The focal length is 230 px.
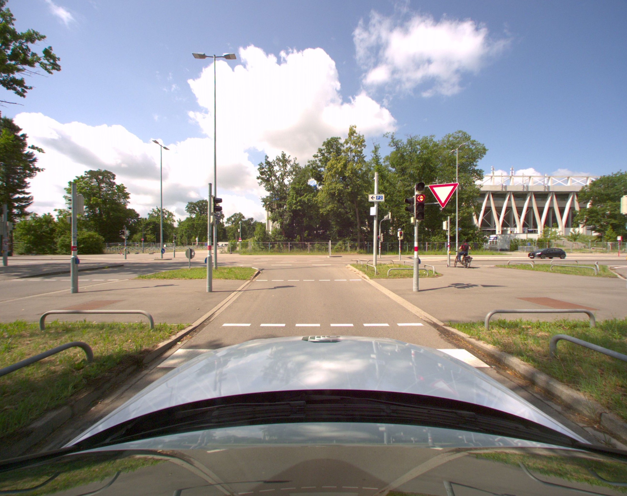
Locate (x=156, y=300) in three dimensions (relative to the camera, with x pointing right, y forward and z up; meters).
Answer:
(-4.33, 6.29, -1.44)

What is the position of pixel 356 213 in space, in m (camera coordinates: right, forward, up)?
(6.45, 39.14, 5.53)

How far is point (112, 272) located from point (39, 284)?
413 centimetres

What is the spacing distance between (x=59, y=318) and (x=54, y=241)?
52.2 metres

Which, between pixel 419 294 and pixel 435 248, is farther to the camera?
pixel 435 248

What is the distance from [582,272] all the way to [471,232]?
112 feet

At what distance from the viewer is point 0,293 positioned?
300 inches

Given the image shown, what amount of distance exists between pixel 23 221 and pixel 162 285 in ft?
169

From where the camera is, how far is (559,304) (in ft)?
19.1

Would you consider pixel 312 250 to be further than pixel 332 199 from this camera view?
Yes

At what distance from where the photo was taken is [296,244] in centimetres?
4433

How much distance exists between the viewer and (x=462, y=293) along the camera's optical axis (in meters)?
7.27

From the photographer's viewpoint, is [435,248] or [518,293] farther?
[435,248]

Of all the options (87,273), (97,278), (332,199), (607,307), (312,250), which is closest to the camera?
(607,307)

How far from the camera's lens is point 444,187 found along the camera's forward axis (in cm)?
729

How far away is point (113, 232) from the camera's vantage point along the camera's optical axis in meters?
63.9

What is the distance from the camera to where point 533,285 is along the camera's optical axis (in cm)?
826

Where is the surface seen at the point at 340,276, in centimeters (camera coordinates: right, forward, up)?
(110, 1149, -144)

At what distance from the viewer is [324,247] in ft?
139

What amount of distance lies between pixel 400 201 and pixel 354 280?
47855 millimetres

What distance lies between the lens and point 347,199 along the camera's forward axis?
128ft

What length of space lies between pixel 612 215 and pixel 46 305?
9568cm

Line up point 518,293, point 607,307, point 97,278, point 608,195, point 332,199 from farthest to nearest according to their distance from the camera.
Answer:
point 608,195
point 332,199
point 97,278
point 518,293
point 607,307
